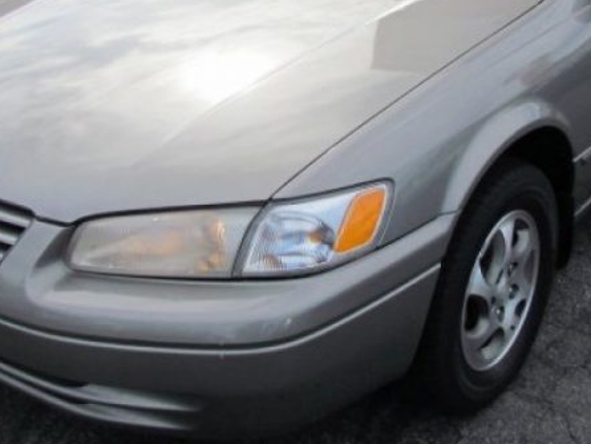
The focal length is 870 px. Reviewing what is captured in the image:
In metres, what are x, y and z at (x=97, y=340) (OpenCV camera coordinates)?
(-0.41, 0.24, 1.85)

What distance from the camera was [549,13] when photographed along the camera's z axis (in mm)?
2501

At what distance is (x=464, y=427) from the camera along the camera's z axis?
8.08 ft

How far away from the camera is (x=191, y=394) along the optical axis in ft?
6.12

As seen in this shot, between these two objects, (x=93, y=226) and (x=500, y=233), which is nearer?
(x=93, y=226)

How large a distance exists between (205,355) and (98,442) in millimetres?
761

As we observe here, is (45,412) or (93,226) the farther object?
(45,412)

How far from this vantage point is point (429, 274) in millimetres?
2051

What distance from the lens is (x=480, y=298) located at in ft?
7.75

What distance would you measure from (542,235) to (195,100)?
3.66 feet

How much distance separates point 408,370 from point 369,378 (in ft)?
0.66

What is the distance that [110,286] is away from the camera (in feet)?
6.14

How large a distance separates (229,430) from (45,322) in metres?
0.46

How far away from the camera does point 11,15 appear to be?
2.83 meters

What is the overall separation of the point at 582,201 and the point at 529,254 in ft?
1.41

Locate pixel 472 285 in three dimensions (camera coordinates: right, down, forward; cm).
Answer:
(47, 16, 230)

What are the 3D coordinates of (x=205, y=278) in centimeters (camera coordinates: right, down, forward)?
(-19, 12, 185)

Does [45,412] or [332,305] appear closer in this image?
[332,305]

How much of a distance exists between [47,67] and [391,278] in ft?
3.71

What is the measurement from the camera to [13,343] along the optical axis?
1946 millimetres

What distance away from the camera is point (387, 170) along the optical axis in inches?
76.9
